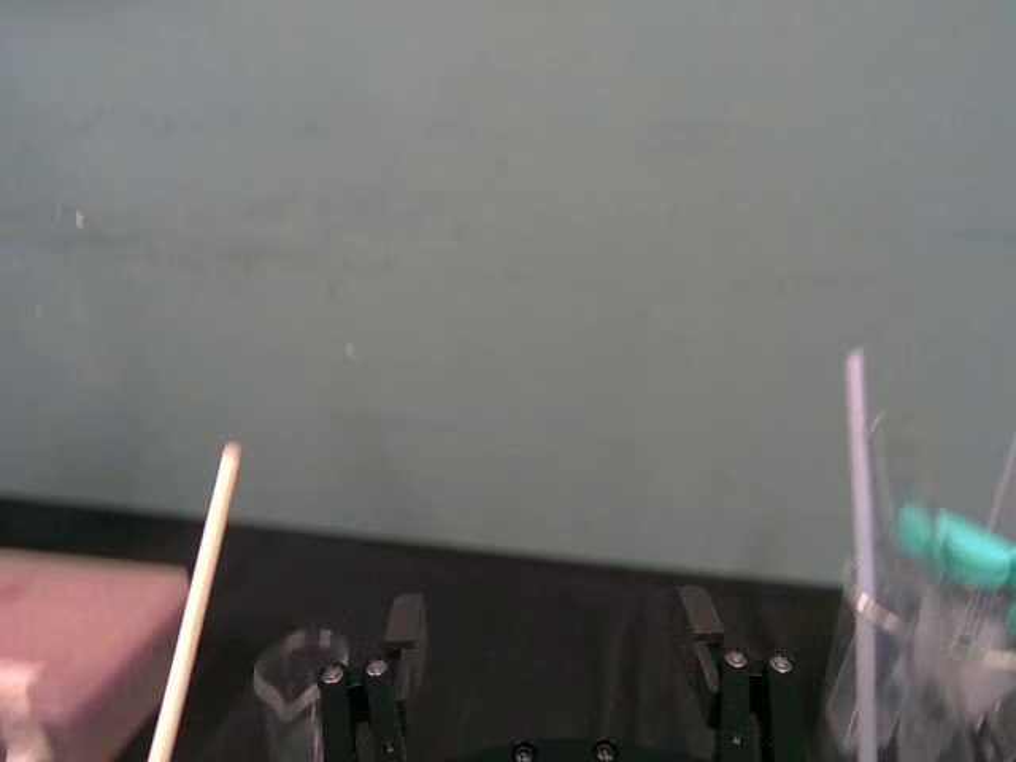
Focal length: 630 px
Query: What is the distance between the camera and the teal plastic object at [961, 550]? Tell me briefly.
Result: The depth is 23.5 cm.
